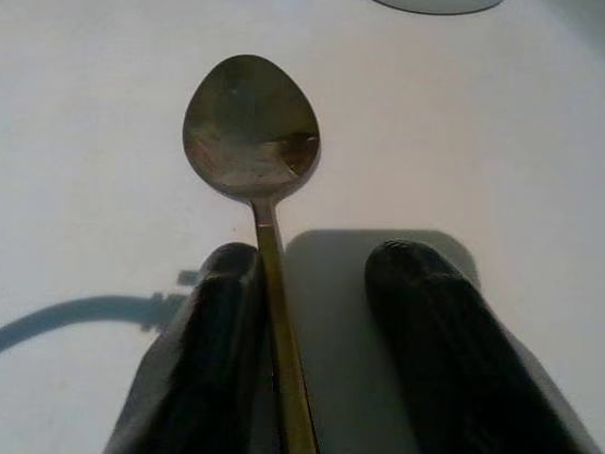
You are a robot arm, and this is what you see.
Pixel (436, 265) — depth? No need to be exact. Answer in a sentence.
The distance from the camera to pixel (436, 265) is 93 millimetres.
How much distance separates the camera from pixel (323, 7)? No need to be exact. Answer in a sentence.
The image puts pixel (323, 7) at a depth of 201 millimetres.
How much is the distance from pixel (441, 289) to pixel (144, 74)? No need to be exact. Answer in a sentence.
Pixel (144, 74) lies at a distance from pixel (441, 289) of about 133 millimetres.
What depth does the camera see pixel (39, 101) at? No need to be exact. Answer in a sentence.
The depth of pixel (39, 101) is 152 millimetres.
Who's closer to the camera, pixel (441, 289) or pixel (144, 74)? Answer in a sentence.
Checking pixel (441, 289) against pixel (144, 74), the one with less depth is pixel (441, 289).
If you measured from the camera, would pixel (367, 2) or pixel (222, 44) be closer? Answer in a sentence.
In the comparison between pixel (367, 2) and pixel (222, 44), the closer to the camera is pixel (222, 44).
Between pixel (222, 44) and pixel (436, 265), how far is it? No need to be exact. Answer in a sentence.
Between pixel (436, 265) and pixel (222, 44), the distance is 127 millimetres.
